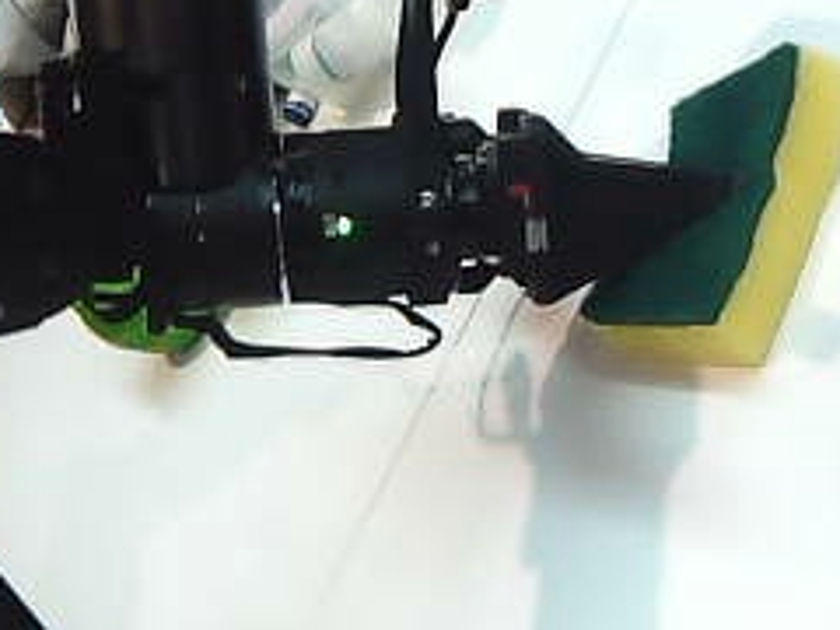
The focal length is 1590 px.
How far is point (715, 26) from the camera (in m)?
0.615
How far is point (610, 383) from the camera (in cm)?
57.9
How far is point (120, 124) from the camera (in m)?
0.484
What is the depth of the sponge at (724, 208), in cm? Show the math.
Physical size ~ 10.9 cm
Endpoints: (665, 358), (790, 46)
Size in pixels = sqrt((790 - 665)**2 + (358 - 46)**2) = 336 px
Depth = focal length * physical size / size in pixels = 1590 * 10.9 / 336 = 51.6 cm
